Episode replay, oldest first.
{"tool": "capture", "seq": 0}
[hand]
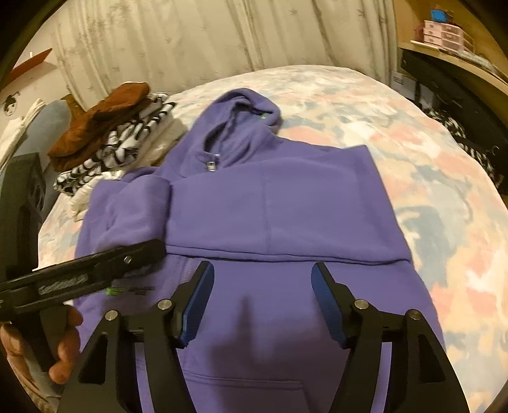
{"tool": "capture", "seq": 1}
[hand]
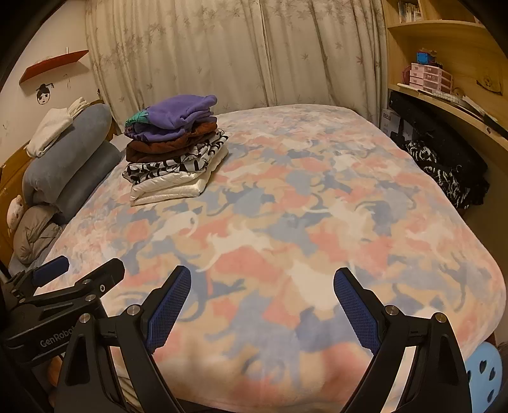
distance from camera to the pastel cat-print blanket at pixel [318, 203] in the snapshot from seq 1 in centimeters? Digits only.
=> 54.5
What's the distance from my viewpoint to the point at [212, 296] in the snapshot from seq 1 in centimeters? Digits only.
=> 37.3
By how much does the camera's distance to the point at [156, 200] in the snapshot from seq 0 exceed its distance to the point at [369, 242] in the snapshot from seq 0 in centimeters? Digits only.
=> 8.3
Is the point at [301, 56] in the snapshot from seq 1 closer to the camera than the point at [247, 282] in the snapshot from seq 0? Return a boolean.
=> false
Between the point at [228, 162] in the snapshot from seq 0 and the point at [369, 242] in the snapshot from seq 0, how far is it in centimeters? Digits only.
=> 27.3
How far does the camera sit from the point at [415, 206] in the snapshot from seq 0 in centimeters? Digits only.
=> 22.9
